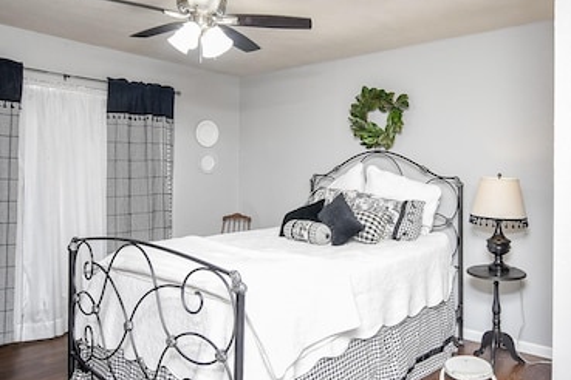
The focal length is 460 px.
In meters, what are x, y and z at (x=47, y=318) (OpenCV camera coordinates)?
(-2.00, 1.10, 4.39)

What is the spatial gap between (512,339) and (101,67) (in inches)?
174

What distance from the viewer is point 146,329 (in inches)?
101

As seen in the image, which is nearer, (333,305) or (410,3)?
(333,305)

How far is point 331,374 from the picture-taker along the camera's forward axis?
7.98 ft

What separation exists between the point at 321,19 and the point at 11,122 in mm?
2650

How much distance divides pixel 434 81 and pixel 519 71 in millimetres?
769

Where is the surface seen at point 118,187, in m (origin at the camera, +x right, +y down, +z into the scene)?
(-1.54, -0.03, 4.66)

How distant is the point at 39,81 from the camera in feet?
14.1

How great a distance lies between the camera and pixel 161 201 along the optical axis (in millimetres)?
4958

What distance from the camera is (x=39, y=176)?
4348mm

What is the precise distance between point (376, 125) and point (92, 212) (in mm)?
2787

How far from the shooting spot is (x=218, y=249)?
3.03 metres

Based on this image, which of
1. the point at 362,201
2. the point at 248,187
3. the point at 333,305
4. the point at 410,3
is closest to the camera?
the point at 333,305

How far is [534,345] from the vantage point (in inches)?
135

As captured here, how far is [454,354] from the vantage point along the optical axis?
11.5ft

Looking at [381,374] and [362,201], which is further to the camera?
[362,201]

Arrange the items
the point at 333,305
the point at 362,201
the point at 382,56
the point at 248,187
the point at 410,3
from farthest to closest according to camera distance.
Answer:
the point at 248,187, the point at 382,56, the point at 362,201, the point at 410,3, the point at 333,305

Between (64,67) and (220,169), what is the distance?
193 centimetres

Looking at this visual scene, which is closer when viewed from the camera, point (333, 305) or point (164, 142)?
point (333, 305)

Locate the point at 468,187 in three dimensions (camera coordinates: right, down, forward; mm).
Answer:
(1603, -20, 3786)

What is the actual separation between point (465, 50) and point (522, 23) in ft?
1.72

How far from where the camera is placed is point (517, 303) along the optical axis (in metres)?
3.51
